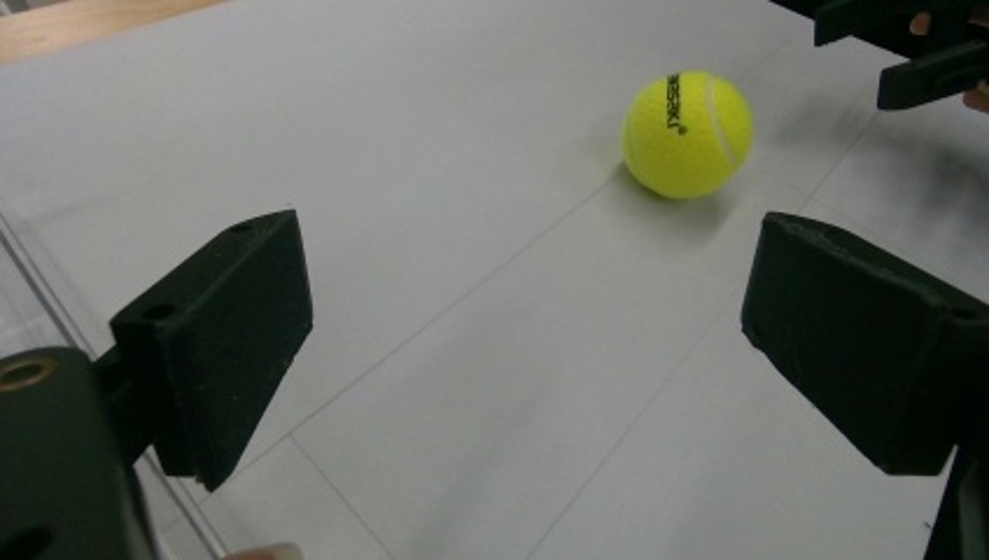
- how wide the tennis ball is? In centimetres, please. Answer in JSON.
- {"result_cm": 6.3}
